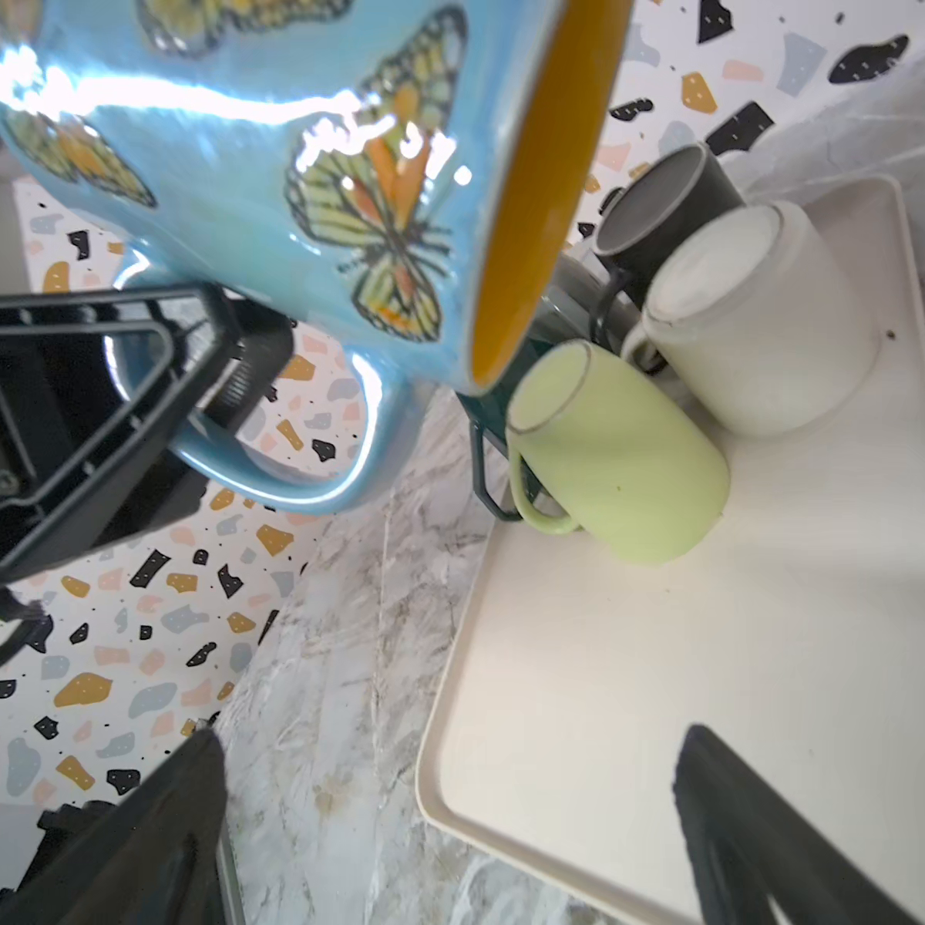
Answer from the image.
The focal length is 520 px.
Question: State the distance between the gripper fingertips and the white mug at x=763, y=329.
1: 9 inches
2: 6 inches
3: 14 inches
Answer: 1

Question: Looking down the gripper's axis, how far ahead of the tips is the black mug at x=686, y=190?
1: 6 inches
2: 10 inches
Answer: 2

Question: What translation, sideways and vertical only, points the jaws at the black mug at x=686, y=190?
1: left 5 inches / up 3 inches
2: right 5 inches / down 3 inches
3: right 5 inches / up 3 inches
4: left 5 inches / down 3 inches
Answer: 3

